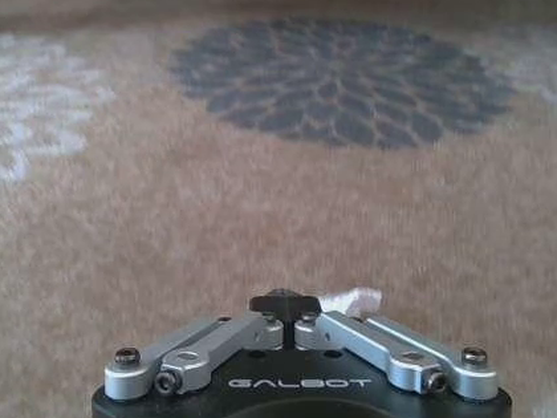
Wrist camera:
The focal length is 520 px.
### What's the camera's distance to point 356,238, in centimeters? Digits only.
34.3

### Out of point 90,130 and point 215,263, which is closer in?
point 215,263

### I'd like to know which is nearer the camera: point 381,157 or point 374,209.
point 374,209

